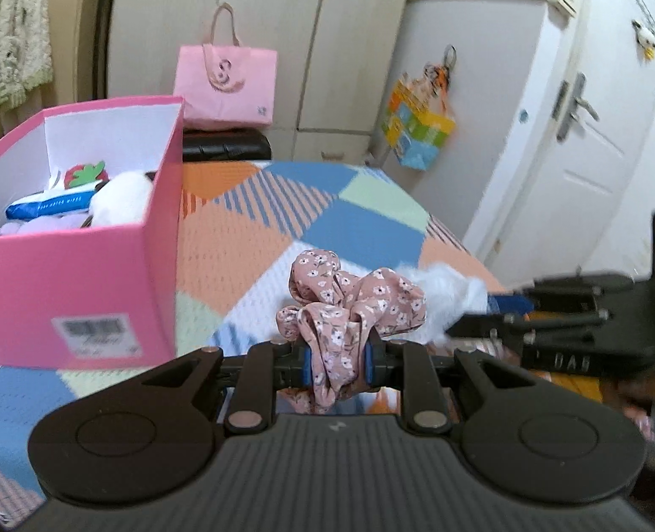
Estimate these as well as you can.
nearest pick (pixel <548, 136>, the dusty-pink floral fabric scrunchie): the dusty-pink floral fabric scrunchie
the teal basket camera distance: not in this picture
